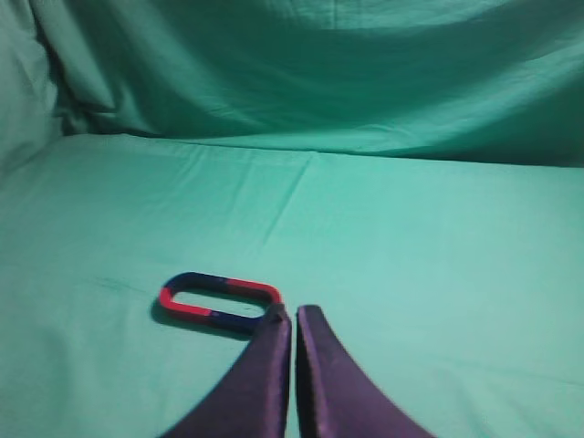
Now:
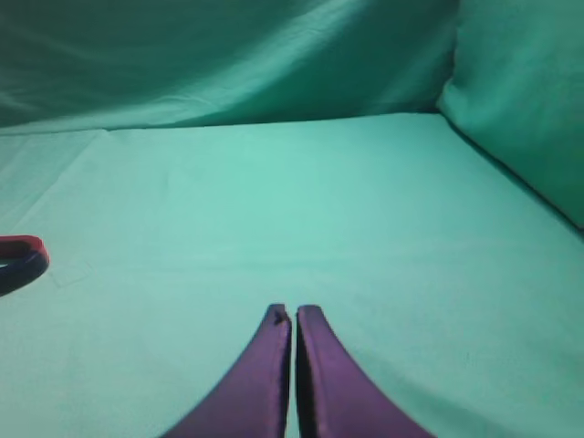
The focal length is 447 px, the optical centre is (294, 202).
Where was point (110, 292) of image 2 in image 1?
hidden
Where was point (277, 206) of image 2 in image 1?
[480, 290]
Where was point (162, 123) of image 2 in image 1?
[366, 150]
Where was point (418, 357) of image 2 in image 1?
out of view
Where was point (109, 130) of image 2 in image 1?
[320, 152]
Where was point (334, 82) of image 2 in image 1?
[556, 128]
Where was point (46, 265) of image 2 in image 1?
hidden
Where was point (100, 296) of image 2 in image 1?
hidden
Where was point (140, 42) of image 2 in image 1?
[357, 78]
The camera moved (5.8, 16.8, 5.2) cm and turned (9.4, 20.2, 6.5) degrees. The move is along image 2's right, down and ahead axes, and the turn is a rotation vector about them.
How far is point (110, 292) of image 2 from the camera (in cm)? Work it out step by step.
Same point in image 1: hidden, so can't triangulate
Depth ~ 37.6 cm
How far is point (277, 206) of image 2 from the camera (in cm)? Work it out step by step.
Same point in image 1: (480, 290)
Lens distortion: small
With the camera's turn undone = (480, 290) rotated by (-9.4, -20.2, -6.5) degrees = (329, 347)
Shift in y = 347 - 206 = 141 px
Pixels from centre = 347 - 202 = 145 px
Depth = (focal length * move down - pixels from centre * move ahead) / shift = (447 * 16.8 - 145 * 5.2) / 141 = (7509.6 - 754) / 141 = 6755.6 / 141 = 47.9 cm
